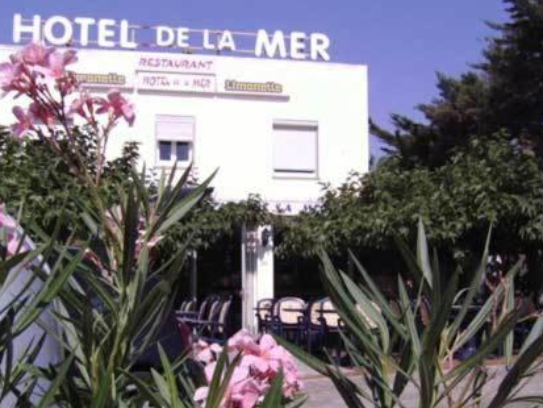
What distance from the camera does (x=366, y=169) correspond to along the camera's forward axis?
2237 cm

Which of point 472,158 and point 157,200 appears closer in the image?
point 157,200

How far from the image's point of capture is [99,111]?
7.57ft

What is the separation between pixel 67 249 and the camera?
6.62 feet

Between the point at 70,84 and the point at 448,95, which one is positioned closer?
the point at 70,84

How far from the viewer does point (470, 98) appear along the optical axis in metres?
31.8

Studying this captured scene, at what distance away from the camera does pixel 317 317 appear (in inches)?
555

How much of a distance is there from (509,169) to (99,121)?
12037 mm

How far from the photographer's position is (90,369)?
1880 millimetres

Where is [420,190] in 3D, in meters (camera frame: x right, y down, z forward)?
(2.54, -0.24, 15.04)

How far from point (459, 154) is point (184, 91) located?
8.60 meters

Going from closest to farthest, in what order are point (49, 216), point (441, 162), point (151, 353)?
point (151, 353) < point (49, 216) < point (441, 162)

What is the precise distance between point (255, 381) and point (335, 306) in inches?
10.4

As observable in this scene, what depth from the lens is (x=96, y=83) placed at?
21205 millimetres

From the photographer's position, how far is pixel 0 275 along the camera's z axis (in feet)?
5.59

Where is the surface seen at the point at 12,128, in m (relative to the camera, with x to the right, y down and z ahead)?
(-0.64, -0.19, 2.23)

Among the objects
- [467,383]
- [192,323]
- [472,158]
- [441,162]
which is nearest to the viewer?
[467,383]

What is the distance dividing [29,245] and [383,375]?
112cm

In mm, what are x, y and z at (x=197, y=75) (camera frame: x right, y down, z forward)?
(-1783, -3109, 21631)

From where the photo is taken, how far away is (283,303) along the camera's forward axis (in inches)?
617

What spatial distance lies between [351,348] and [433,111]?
1280 inches

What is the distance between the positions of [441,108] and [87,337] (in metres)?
32.2

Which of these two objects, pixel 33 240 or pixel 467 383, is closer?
pixel 467 383
